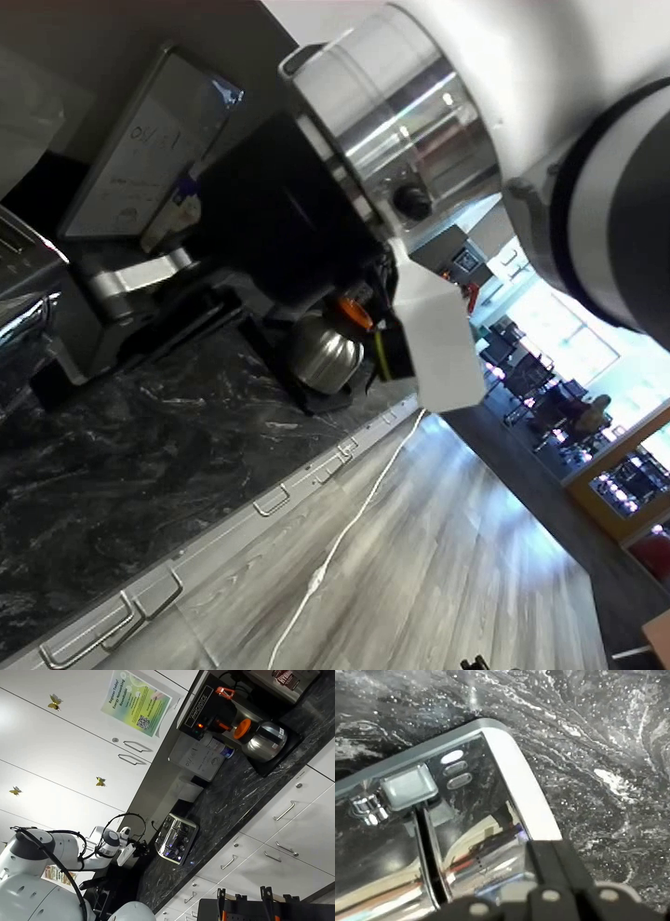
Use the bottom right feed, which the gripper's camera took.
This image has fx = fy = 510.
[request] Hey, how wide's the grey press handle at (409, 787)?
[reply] 3.2 centimetres
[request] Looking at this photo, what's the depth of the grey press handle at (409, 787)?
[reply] 33.5 centimetres
